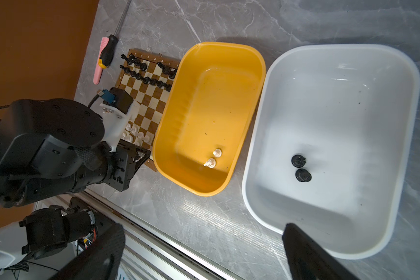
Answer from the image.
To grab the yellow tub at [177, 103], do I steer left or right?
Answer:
Left, judging by the image.
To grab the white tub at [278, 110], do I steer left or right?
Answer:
Right, judging by the image.
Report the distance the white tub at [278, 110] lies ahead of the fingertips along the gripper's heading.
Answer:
Estimated 22 centimetres.
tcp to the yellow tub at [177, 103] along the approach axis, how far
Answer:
27 centimetres in the pointing direction.
